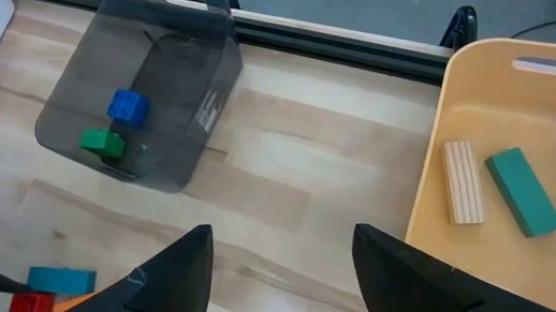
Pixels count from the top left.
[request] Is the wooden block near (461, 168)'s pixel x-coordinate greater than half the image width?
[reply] yes
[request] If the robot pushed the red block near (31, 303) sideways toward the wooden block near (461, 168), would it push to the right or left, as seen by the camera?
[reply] right
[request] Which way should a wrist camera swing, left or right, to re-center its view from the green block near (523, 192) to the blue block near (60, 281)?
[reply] left
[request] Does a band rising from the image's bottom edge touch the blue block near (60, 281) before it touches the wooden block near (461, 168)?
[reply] yes
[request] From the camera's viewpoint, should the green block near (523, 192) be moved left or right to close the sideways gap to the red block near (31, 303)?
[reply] left
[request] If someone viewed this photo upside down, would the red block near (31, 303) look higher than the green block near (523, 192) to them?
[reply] yes
